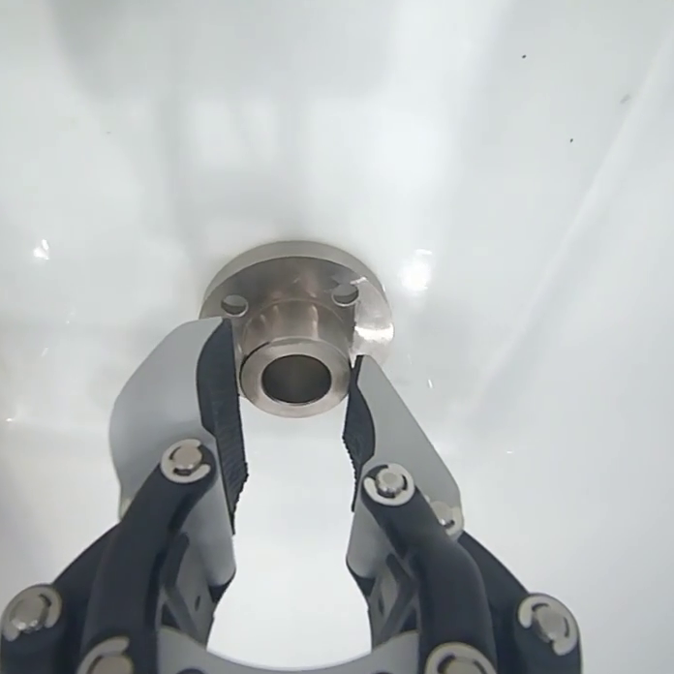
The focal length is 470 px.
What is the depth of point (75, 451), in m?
0.171
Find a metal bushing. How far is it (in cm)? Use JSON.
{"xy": [304, 309], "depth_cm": 12.1}
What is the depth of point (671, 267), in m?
0.123
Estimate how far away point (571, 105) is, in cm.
9.8
